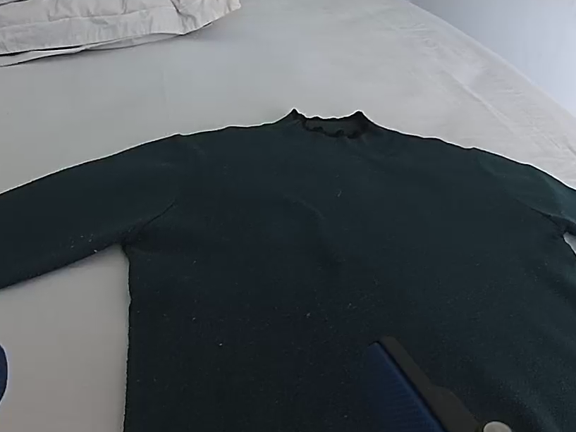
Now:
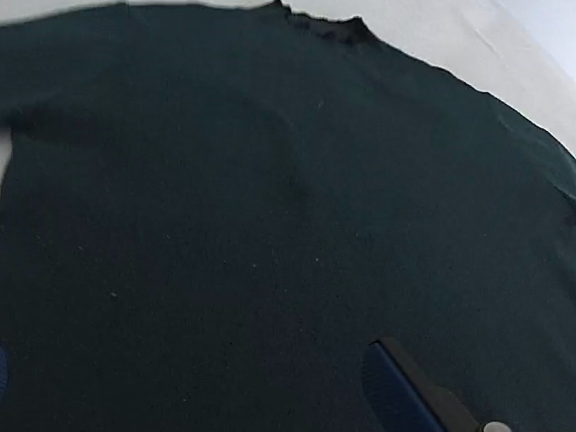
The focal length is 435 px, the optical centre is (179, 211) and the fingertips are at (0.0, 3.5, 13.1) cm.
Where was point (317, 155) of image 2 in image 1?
[341, 232]
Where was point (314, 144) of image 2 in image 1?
[338, 224]
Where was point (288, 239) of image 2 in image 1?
[328, 294]
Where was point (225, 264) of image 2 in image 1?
[288, 316]
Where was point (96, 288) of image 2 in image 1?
[209, 343]
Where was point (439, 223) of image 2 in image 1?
[438, 262]
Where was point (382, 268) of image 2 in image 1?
[397, 301]
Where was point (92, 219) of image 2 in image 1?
[197, 300]
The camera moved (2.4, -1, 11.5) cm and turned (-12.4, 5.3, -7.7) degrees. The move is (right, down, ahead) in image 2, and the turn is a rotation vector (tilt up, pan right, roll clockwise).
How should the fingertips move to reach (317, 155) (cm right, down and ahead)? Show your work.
Same point in image 1: (341, 232)
Lens distortion: too large to triangulate
Depth by eye ~ 28.1 cm
Right of the camera ~ 9.2 cm
Down from the camera ~ -3.8 cm
Offset = (right, down, depth) - fingertips = (9.2, -3.8, 28.1) - (0.0, 3.5, 13.1) = (9.2, -7.3, 15.0) cm
Would the fingertips close on that exact spot? no
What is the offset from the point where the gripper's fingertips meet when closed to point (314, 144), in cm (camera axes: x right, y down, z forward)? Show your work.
Same point in image 1: (338, 224)
Lens distortion: too large to triangulate
Depth by eye ~ 28.8 cm
Right of the camera ~ 9.3 cm
Down from the camera ~ -4.7 cm
Offset = (right, down, depth) - fingertips = (9.3, -4.7, 28.8) - (0.0, 3.5, 13.1) = (9.3, -8.2, 15.7) cm
Would the fingertips close on that exact spot? no
